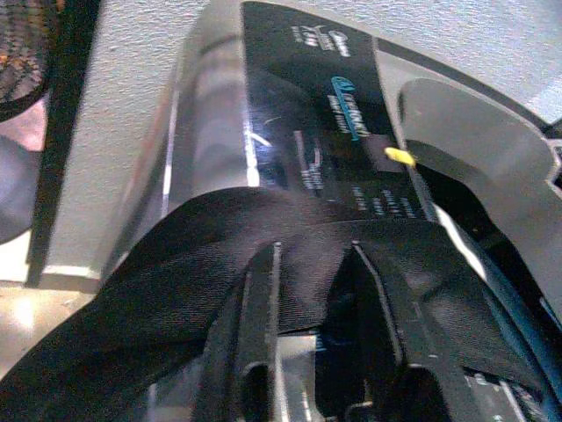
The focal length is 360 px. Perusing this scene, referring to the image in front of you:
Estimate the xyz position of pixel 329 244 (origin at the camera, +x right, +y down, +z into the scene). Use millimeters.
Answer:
(15, 12, 112)

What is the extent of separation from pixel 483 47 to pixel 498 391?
54.4 centimetres

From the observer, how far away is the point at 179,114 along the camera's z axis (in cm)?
19.5

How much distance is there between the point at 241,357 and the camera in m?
0.067

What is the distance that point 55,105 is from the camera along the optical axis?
0.447 metres

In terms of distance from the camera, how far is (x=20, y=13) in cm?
48.5

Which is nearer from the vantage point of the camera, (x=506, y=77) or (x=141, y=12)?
(x=141, y=12)

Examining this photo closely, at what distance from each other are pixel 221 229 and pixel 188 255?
13mm

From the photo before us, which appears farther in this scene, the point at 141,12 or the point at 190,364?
the point at 141,12

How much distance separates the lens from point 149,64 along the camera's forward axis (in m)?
0.421

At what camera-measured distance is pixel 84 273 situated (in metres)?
0.734

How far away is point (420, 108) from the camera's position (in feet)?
0.944

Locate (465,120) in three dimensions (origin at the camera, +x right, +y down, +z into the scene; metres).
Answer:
(0.165, -0.077, 0.318)

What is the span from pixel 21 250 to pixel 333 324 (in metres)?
0.881

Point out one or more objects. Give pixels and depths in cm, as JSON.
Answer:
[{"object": "black garment", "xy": [176, 264], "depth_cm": 10.5}]

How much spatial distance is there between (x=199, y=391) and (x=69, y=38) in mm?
441

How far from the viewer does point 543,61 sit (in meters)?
0.534
